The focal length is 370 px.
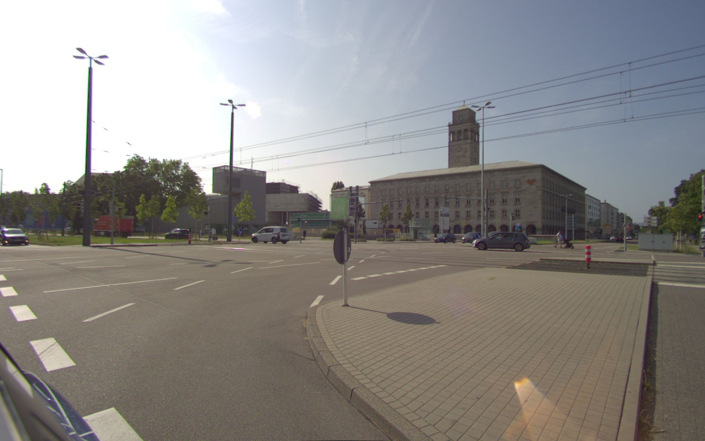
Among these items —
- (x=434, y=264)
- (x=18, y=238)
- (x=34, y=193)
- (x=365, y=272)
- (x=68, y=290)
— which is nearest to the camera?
(x=68, y=290)

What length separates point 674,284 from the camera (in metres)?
9.66

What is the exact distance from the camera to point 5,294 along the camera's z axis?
26.5 ft

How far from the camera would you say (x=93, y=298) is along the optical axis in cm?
787

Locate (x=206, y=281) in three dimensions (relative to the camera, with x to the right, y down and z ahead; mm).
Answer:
(-3903, 1679, 10187)

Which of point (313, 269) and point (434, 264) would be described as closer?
point (313, 269)

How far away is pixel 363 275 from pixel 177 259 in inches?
390

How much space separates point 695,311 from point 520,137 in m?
11.7

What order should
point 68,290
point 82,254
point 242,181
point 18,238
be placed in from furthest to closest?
point 242,181
point 18,238
point 82,254
point 68,290

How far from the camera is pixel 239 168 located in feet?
236

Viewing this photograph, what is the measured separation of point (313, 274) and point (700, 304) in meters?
8.88

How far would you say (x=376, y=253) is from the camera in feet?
73.6

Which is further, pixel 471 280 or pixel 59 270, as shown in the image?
pixel 59 270

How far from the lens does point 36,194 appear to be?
37777mm

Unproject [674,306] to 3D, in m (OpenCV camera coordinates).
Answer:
(5.72, 1.48, 6.40)

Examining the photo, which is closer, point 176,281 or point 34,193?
point 176,281

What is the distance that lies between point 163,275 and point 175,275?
1.45ft

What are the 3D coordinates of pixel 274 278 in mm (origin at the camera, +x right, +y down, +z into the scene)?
(-2088, 1678, 10616)

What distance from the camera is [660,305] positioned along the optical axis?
642cm

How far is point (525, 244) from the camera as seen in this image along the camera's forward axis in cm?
2700

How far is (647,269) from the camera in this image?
14.4 m

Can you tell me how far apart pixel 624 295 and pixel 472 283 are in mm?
2894

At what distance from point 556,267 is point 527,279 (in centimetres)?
594
